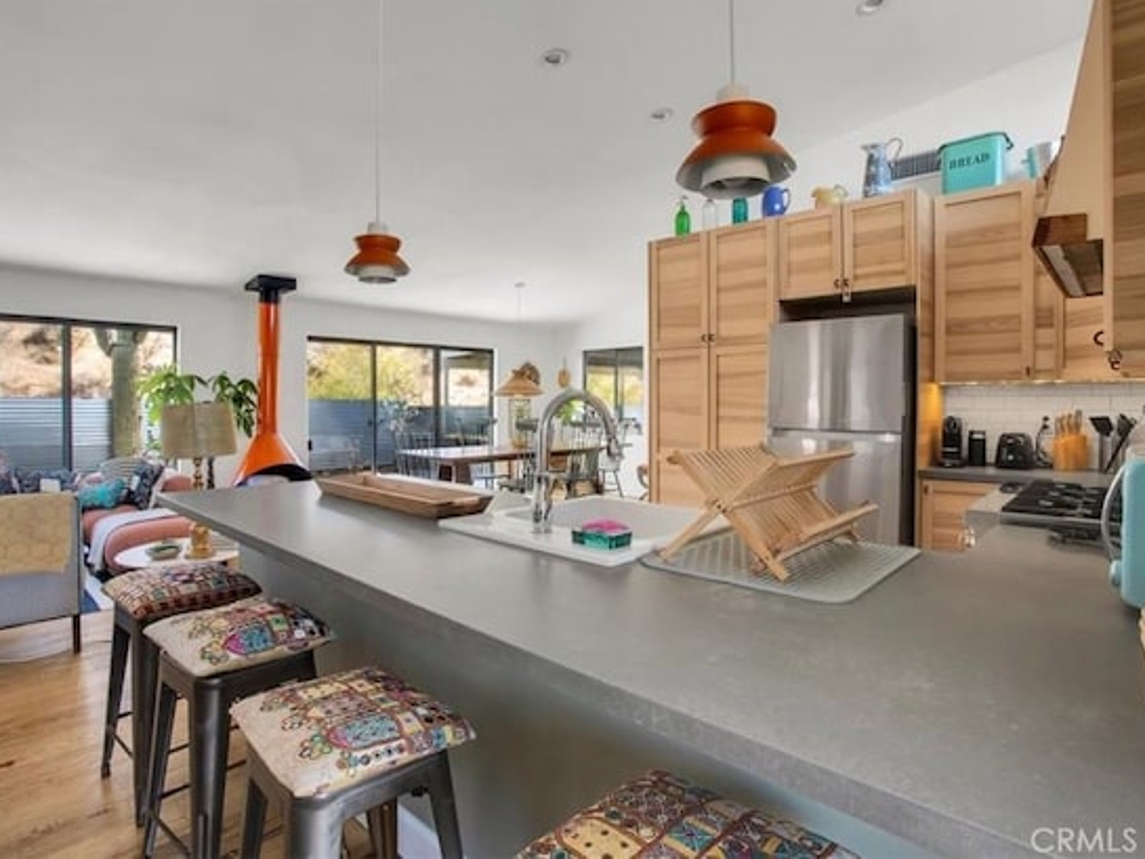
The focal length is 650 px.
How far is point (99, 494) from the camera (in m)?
5.105
